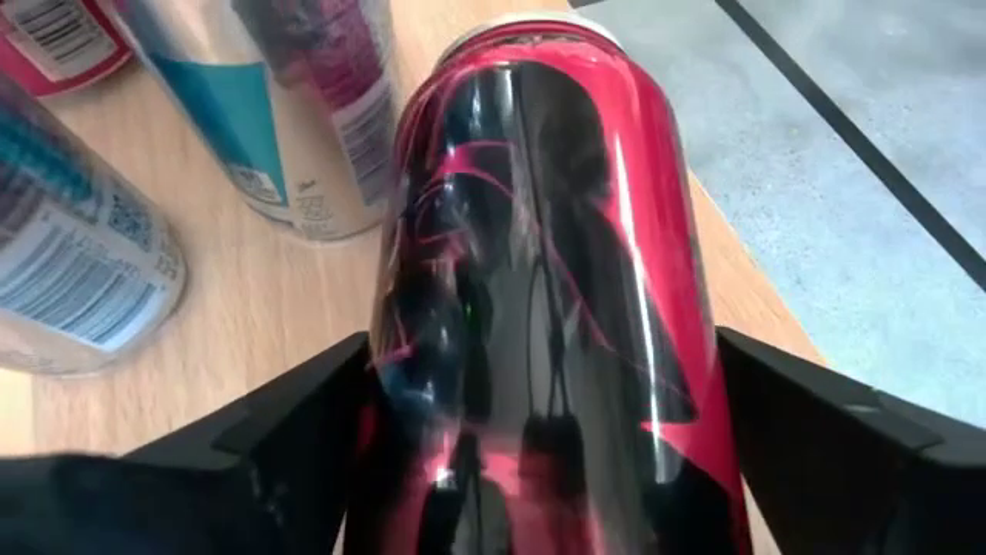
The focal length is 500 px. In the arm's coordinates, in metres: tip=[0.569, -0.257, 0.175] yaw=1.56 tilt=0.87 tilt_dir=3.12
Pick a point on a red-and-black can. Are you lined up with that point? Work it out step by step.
Red-and-black can: pixel (538, 293)
Going straight down, the gripper lands at: (543, 362)
Error right in the picture ≈ -0.004 m
Error up in the picture ≈ -0.002 m
Picture right, in the arm's axes = (cos(yaw), sin(yaw)) = (cos(1.56), sin(1.56)) = (0.011, 1.000)
Picture up, in the arm's axes = (-sin(yaw), cos(yaw)) = (-1.000, 0.011)
Move = error right * picture right + error up * picture up = -0.004 * (0.011, 1.000) + (-0.002) * (-1.000, 0.011) = (0.002, -0.004) m
Target = tip + move = (0.569, -0.257) + (0.002, -0.004) = (0.571, -0.261) m
Distance to move = sqrt(0.002^2 + (-0.004)^2) = 0.004 m
Lined up (within 0.02 m)? 0.004 < 0.02, so yes
